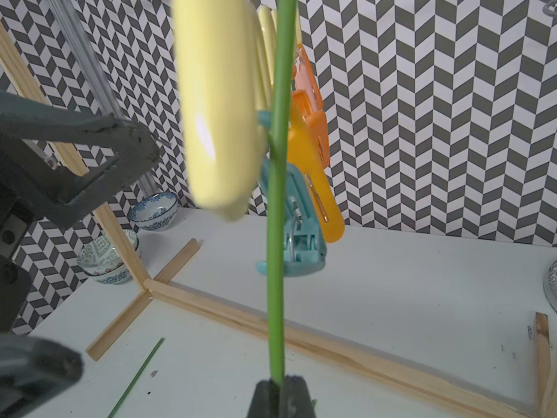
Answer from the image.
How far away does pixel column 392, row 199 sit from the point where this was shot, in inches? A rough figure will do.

about 24 inches

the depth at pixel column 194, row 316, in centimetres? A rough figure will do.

about 55 centimetres

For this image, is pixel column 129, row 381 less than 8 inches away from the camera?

no

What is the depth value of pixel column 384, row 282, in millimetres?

about 535 millimetres

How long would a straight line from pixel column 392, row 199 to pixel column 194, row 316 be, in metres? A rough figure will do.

about 0.39 metres

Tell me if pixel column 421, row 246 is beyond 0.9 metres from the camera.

no

